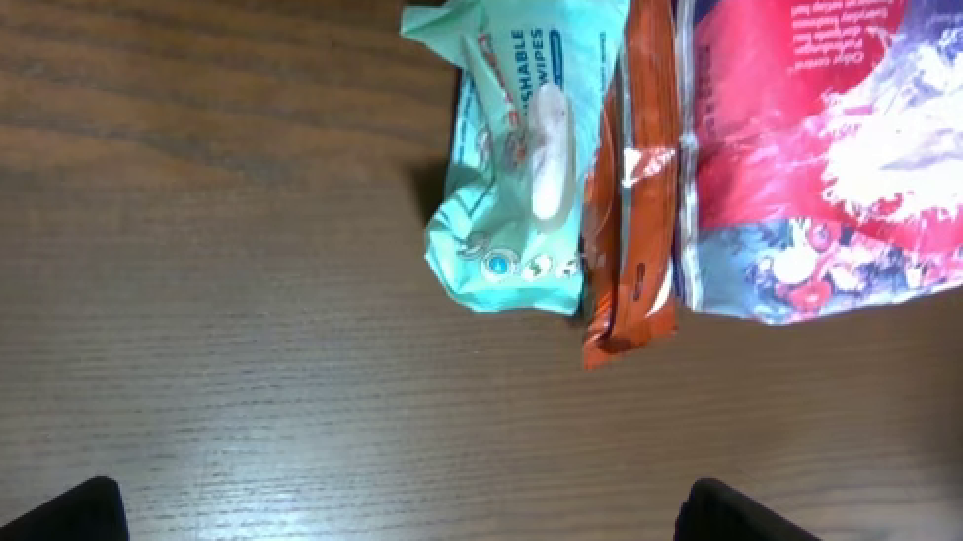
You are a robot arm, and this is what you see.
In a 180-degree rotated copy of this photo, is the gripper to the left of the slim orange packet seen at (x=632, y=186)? No.
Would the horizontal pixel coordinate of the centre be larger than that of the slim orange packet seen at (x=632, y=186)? No.
